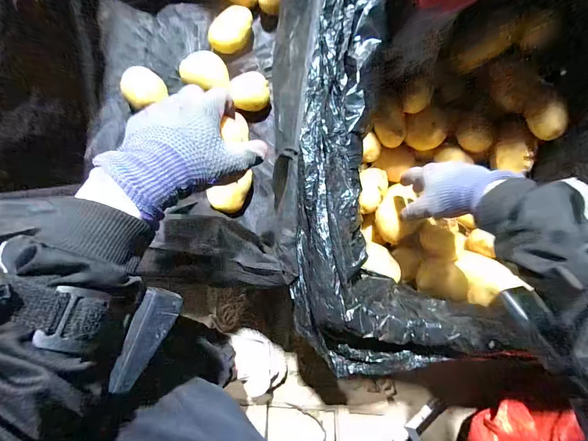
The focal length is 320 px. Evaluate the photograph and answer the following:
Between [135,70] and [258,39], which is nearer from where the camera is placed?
[135,70]

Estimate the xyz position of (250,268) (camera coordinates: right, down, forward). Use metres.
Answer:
(-0.046, 0.050, 0.333)

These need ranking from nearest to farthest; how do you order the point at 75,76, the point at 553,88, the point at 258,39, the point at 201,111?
the point at 201,111 → the point at 553,88 → the point at 75,76 → the point at 258,39

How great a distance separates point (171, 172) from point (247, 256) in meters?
0.141

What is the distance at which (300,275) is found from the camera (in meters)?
0.345

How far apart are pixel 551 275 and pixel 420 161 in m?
0.339

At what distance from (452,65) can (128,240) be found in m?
0.497

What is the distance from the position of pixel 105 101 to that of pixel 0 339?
1.634 ft

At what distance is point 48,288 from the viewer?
0.573 feet

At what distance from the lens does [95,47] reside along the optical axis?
50.8 cm

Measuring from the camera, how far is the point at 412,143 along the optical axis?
52.3 centimetres

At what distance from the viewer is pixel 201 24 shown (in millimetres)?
563

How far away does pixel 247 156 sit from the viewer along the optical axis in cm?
27.3

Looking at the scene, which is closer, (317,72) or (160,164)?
(160,164)

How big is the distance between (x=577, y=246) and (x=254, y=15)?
568 mm

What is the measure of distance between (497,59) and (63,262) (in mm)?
570

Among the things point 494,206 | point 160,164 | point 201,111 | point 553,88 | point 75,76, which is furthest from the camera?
point 75,76

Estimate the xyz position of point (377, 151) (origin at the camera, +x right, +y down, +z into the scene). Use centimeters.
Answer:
(13.6, -11.3, 52.5)

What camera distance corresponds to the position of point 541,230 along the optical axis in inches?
10.01

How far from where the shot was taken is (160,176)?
0.215 meters

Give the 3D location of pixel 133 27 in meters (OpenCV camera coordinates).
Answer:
(-0.271, -0.325, 0.542)

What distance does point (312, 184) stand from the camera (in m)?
0.331

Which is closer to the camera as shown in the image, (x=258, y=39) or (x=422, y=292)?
(x=422, y=292)
